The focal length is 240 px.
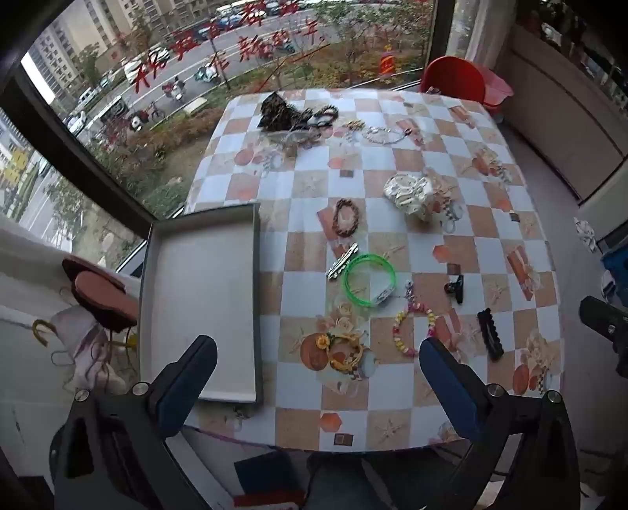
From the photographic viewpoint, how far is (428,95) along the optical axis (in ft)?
1.649

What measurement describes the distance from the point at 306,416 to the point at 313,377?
58 millimetres

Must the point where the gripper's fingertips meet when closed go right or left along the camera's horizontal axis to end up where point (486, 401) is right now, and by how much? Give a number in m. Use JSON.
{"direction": "right", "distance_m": 0.059}

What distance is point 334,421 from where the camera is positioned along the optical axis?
0.935ft

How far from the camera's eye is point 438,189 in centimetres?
39.2

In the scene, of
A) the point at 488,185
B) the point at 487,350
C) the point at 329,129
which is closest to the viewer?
the point at 487,350

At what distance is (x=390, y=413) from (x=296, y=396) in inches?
5.27

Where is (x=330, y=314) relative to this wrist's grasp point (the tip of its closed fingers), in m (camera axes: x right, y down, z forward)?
(0.019, 0.030, 0.206)

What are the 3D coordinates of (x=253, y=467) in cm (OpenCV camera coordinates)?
(-24.4, 76.6, 67.7)

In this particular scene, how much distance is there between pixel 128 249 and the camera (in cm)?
118.1

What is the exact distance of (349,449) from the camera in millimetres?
267

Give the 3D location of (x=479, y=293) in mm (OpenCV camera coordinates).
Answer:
(259, 40, 325)

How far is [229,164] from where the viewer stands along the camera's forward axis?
447 millimetres

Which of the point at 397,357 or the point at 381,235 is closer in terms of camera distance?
the point at 397,357

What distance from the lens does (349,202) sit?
0.392 meters

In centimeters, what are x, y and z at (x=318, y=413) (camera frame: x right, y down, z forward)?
(0.1, 20.0, 29.1)

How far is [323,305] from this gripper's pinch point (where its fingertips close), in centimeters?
21.2

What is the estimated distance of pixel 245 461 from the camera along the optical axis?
0.696m

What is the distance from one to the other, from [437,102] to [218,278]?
0.689 meters

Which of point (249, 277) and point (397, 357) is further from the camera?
point (249, 277)

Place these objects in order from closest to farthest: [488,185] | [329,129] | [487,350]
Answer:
[487,350], [488,185], [329,129]

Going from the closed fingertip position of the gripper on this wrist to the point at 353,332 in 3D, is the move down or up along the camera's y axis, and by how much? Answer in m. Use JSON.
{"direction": "down", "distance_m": 0.055}

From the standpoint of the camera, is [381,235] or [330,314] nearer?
[330,314]

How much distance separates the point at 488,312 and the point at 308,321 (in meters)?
0.283

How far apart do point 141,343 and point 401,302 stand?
418 mm

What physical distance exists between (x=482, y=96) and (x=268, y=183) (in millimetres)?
1115

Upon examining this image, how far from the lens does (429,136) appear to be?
441 mm
